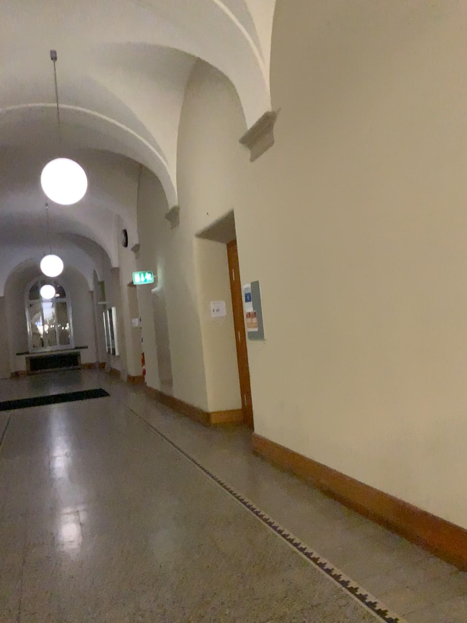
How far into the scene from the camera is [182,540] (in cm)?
352

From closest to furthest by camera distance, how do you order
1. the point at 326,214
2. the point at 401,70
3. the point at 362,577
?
the point at 362,577
the point at 401,70
the point at 326,214

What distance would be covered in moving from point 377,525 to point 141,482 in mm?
2315

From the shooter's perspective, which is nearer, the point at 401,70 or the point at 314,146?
the point at 401,70

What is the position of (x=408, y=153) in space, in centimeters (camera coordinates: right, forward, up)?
(102, 299, 88)

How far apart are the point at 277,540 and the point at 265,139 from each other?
3358 mm

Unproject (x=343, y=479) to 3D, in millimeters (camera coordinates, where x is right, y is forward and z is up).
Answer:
(834, 3895, -1318)

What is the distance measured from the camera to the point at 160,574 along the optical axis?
10.1 ft

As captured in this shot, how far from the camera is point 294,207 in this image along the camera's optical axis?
434cm

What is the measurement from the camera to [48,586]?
3.04m

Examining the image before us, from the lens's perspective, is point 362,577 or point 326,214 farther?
point 326,214

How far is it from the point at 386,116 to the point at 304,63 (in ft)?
3.97

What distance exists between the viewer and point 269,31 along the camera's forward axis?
14.8 ft

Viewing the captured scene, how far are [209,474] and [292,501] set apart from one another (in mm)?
1096

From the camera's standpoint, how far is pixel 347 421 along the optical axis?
151 inches

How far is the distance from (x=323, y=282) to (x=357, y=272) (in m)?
0.47

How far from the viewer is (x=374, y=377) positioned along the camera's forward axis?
11.4ft

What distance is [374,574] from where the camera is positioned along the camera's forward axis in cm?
282

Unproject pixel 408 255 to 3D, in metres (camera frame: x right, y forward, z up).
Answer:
(1.05, 3.08, 0.29)

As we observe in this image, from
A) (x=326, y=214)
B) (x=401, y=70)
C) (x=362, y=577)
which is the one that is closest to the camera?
(x=362, y=577)

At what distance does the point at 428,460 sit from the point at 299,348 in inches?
64.6

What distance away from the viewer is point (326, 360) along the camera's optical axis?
4.07m
